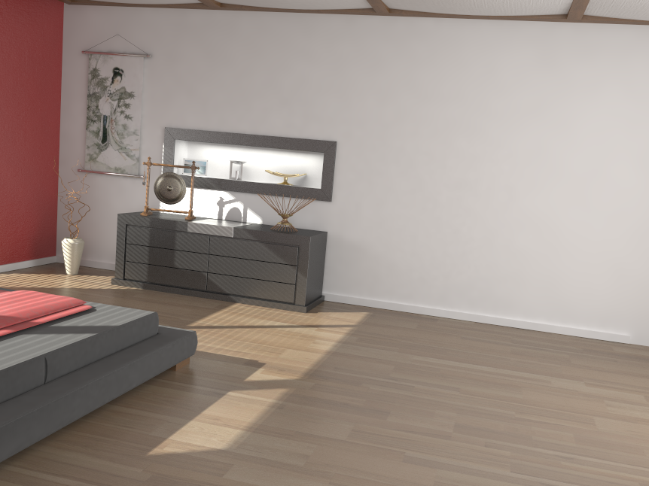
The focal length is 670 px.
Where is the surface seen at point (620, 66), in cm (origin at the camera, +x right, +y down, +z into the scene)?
(223, -133, 502)

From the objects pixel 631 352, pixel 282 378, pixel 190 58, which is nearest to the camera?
pixel 282 378

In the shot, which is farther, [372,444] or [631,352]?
[631,352]

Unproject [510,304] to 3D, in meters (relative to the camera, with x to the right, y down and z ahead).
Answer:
(1.51, 0.50, 5.39)

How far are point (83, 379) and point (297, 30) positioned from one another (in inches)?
148

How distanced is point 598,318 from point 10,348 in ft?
13.9

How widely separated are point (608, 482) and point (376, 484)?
984mm

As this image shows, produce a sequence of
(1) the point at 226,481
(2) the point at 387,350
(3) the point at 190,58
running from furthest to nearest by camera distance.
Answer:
(3) the point at 190,58 → (2) the point at 387,350 → (1) the point at 226,481

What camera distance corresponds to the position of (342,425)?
10.0 feet

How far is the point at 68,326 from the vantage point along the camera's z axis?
3.19 m

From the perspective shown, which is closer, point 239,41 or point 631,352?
point 631,352

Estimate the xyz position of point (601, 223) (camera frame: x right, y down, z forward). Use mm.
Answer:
(2148, -149, 5154)

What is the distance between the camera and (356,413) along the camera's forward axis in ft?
10.6

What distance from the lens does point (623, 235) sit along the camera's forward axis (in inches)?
202

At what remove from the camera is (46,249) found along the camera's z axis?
6360mm

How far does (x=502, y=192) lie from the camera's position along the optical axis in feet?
17.5

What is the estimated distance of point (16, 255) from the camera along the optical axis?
5976 millimetres

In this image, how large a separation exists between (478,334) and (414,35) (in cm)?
243

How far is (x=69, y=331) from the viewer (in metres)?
3.11

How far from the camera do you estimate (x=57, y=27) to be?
617cm

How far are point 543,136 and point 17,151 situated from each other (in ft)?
14.5

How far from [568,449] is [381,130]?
3.22 meters

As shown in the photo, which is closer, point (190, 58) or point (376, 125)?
point (376, 125)
